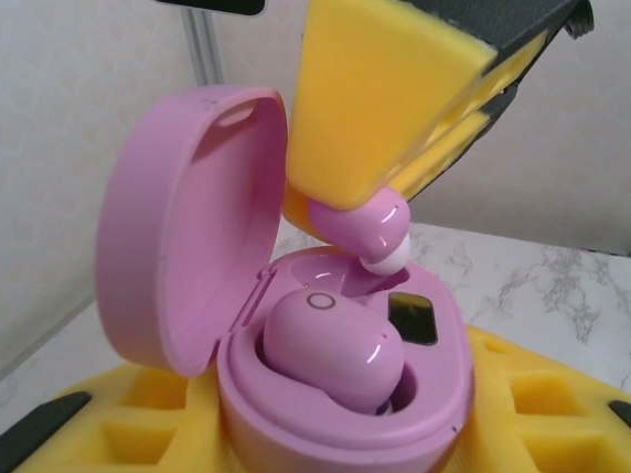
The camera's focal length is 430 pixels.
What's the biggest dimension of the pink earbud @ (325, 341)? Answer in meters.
0.020m end to end.
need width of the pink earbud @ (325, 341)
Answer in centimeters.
Somewhere near 1.3cm.
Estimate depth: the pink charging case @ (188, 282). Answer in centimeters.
Estimated at 6.9cm.
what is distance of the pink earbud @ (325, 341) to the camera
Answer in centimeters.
Maybe 5.7cm.
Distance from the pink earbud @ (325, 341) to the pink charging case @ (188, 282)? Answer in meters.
That's roughly 0.026m.
